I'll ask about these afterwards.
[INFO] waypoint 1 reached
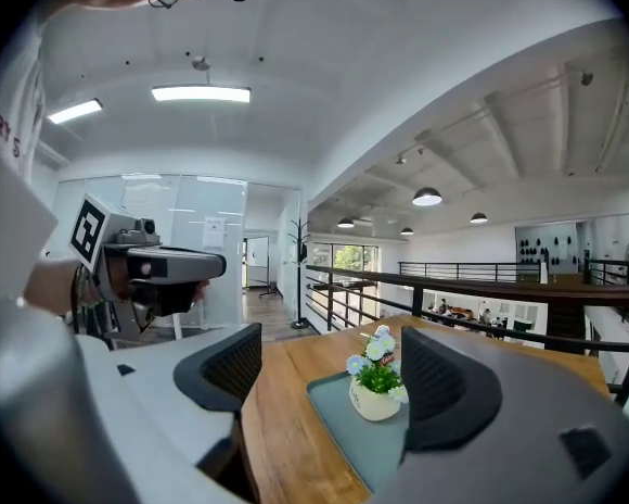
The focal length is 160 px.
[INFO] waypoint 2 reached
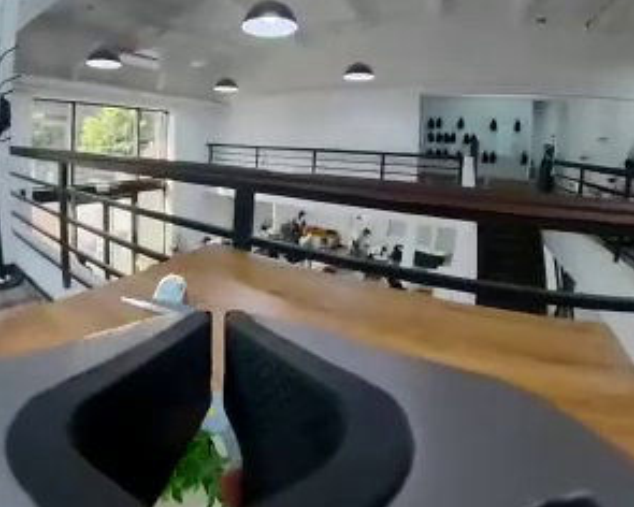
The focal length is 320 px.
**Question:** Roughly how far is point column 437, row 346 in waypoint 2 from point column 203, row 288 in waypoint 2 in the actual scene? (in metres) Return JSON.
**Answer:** {"estimate_m": 0.45}

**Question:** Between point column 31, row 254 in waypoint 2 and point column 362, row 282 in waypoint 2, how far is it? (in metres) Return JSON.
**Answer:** {"estimate_m": 2.44}

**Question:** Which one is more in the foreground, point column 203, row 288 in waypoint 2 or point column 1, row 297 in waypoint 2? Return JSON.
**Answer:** {"estimate": "point column 203, row 288 in waypoint 2"}

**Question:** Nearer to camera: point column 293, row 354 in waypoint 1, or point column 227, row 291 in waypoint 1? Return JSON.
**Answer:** {"estimate": "point column 293, row 354 in waypoint 1"}

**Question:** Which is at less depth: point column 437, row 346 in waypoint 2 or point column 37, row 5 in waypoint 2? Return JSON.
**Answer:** {"estimate": "point column 437, row 346 in waypoint 2"}

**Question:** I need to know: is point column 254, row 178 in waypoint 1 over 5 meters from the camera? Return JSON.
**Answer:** {"estimate": false}

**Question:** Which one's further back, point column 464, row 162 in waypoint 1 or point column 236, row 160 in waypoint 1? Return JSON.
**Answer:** {"estimate": "point column 464, row 162 in waypoint 1"}

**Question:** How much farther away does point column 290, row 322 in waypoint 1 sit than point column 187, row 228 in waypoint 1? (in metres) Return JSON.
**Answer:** {"estimate_m": 0.58}

